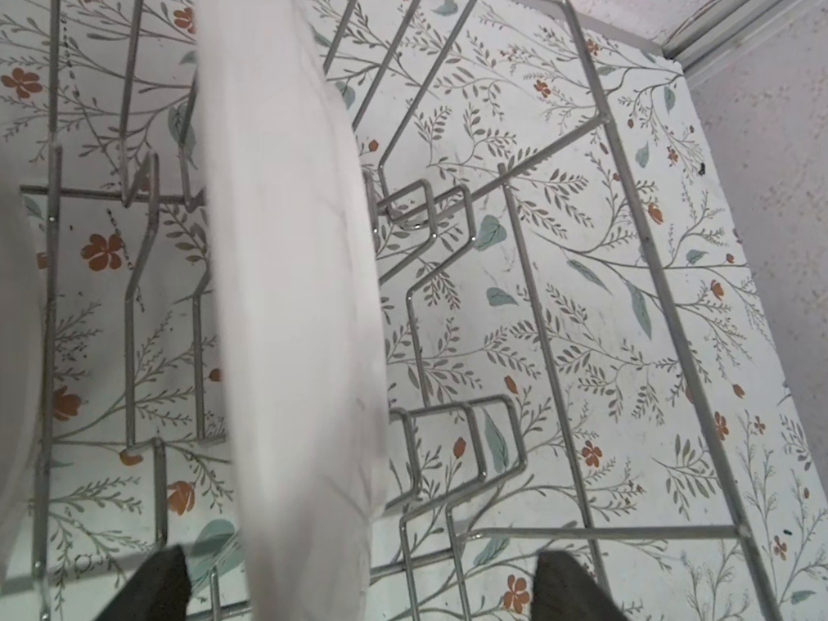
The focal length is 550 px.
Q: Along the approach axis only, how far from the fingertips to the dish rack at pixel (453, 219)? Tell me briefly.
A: 247 millimetres.
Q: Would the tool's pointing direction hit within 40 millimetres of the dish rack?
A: No
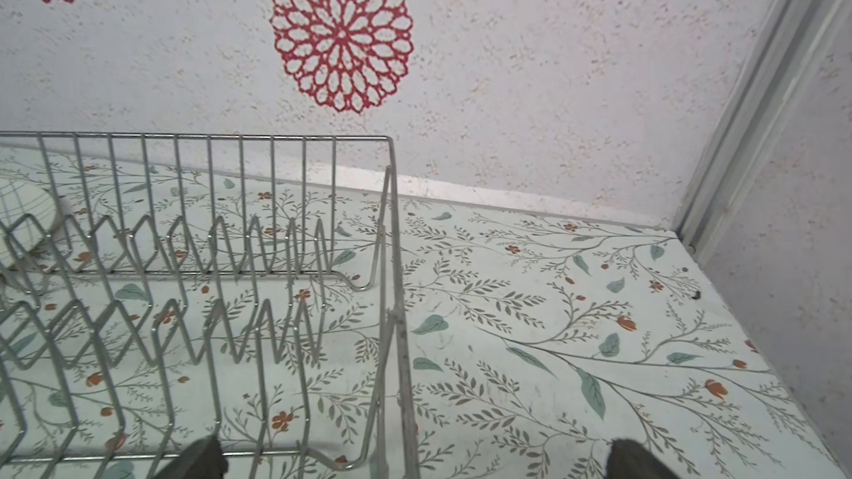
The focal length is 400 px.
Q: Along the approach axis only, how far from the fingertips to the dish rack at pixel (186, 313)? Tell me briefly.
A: 206 millimetres.
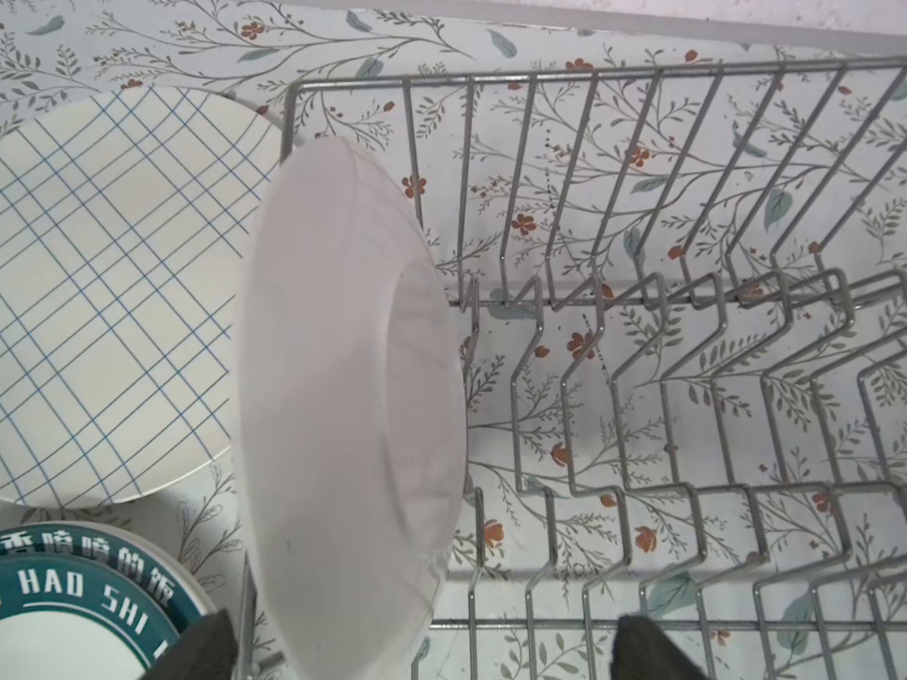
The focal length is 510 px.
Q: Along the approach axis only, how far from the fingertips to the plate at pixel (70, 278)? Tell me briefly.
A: 233 millimetres.
